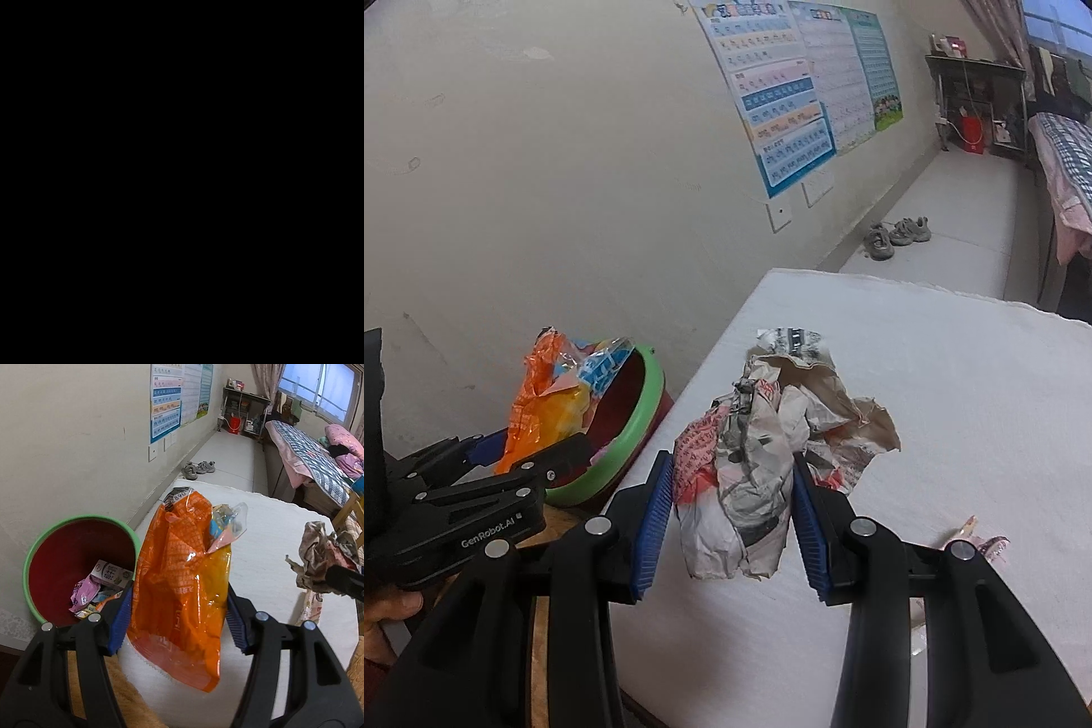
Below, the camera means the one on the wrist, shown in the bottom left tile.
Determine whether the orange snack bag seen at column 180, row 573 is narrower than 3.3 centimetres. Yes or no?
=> No.
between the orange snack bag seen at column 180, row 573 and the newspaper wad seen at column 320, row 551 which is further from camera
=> The newspaper wad.
